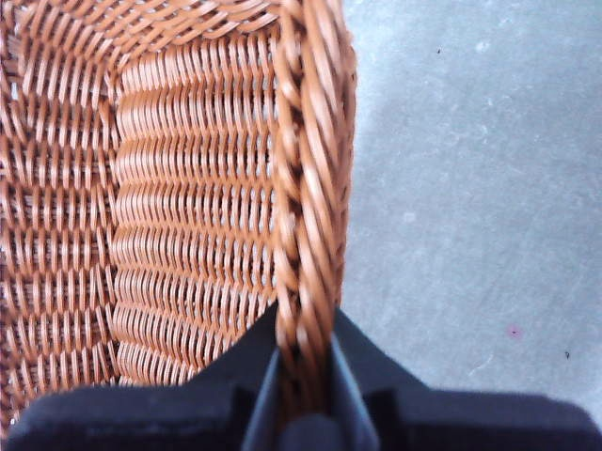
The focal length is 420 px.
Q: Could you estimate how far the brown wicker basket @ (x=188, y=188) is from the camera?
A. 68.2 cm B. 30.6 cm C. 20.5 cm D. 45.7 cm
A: C.
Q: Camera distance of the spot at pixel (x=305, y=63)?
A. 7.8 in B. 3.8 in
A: B.
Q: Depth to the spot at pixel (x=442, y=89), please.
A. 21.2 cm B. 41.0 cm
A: B.
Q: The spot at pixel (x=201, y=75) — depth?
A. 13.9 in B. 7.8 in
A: B.
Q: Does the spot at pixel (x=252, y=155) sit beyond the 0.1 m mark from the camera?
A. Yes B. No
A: A.
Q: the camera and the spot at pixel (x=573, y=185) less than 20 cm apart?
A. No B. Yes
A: A.
